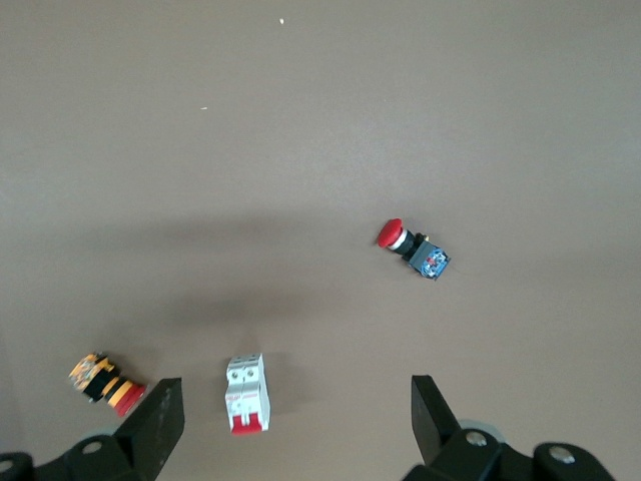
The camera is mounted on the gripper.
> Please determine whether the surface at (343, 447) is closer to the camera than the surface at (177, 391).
Nope.
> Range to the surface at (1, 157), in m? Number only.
0.421
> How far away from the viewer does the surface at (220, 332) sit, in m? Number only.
0.460
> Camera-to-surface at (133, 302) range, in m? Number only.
0.449
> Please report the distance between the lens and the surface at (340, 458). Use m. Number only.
0.489
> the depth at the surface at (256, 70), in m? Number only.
0.425
